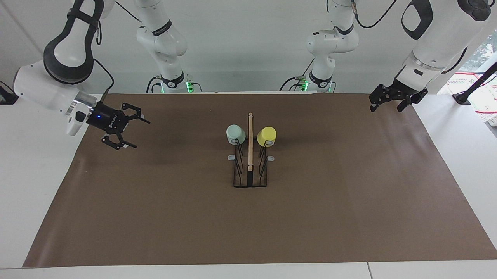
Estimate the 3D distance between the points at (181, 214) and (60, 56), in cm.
60.2
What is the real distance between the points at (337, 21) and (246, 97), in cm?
53.4
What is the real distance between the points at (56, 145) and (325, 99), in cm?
127.2
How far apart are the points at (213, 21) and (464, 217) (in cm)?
162.9
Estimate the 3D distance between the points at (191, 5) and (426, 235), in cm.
165.4
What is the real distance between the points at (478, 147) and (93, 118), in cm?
155.6
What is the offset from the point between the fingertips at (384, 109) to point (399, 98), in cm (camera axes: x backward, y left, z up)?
6.4, -0.7, 2.5
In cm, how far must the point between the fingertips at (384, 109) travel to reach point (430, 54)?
24.1
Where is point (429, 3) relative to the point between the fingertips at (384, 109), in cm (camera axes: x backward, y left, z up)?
22.8, 2.9, 21.5
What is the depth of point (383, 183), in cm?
96.4
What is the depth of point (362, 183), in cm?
95.8
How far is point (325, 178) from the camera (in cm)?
97.3
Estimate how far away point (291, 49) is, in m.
1.76
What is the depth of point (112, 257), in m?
0.79
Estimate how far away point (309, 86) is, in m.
1.36
